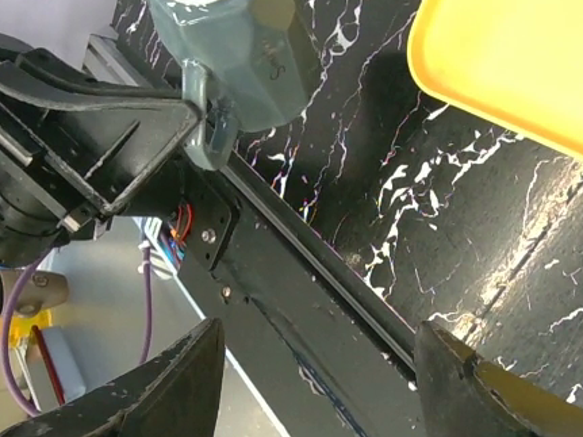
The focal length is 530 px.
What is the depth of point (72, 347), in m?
0.75
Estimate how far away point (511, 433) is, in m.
0.07
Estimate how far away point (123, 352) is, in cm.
63.6
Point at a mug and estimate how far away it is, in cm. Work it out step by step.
Location: (236, 30)
Opposite edges: (174, 53), (303, 19)
Span in pixels = sqrt((303 - 174)^2 + (53 - 19)^2) = 133 px
Real span ≈ 6.8 cm
Depth = focal length * real span / span in pixels = 530 * 6.8 / 133 = 27.1 cm
